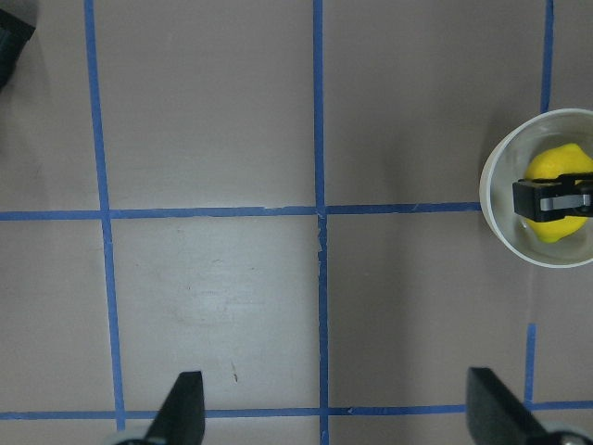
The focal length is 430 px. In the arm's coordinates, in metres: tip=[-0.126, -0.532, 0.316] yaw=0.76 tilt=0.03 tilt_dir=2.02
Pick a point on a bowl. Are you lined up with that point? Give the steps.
Bowl: at (559, 127)
Going straight down, the gripper lands at: (310, 251)
Offset right in the picture ≈ 0.260 m
Offset up in the picture ≈ 0.127 m
Picture right, in the arm's axes = (cos(yaw), sin(yaw)) = (cos(0.76), sin(0.76)) = (0.725, 0.689)
Picture up, in the arm's axes = (-sin(yaw), cos(yaw)) = (-0.689, 0.725)
Move = offset right · picture right + offset up · picture up = 0.260 · (0.725, 0.689) + 0.127 · (-0.689, 0.725) = (0.101, 0.271) m
Target = tip + move = (-0.126, -0.532) + (0.101, 0.271) = (-0.025, -0.261) m
Distance to move = √(0.101² + 0.271²) = 0.289 m
Lined up (within 0.02 m)? 0.289 ≥ 0.02, so no
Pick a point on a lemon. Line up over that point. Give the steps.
Lemon: at (567, 158)
Going straight down, the gripper lands at: (310, 251)
Offset right in the picture ≈ 0.244 m
Offset up in the picture ≈ 0.093 m
Picture right, in the arm's axes = (cos(yaw), sin(yaw)) = (cos(0.76), sin(0.76)) = (0.725, 0.689)
Picture up, in the arm's axes = (-sin(yaw), cos(yaw)) = (-0.689, 0.725)
Move = offset right · picture right + offset up · picture up = 0.244 · (0.725, 0.689) + 0.093 · (-0.689, 0.725) = (0.113, 0.236) m
Target = tip + move = (-0.126, -0.532) + (0.113, 0.236) = (-0.013, -0.296) m
Distance to move = √(0.113² + 0.236²) = 0.262 m
Lined up already (within 0.02 m)? 0.262 ≥ 0.02, so no
